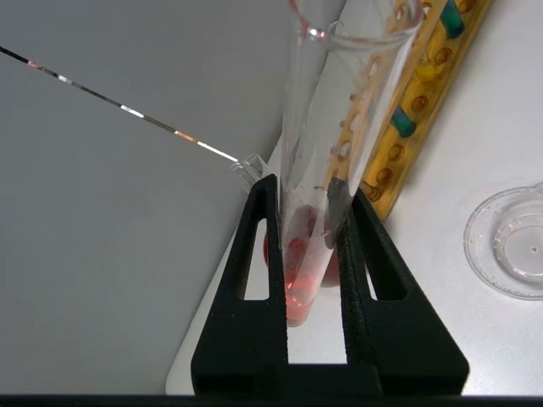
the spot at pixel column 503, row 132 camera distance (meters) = 0.35
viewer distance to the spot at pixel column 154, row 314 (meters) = 0.54
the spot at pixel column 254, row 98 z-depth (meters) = 0.51
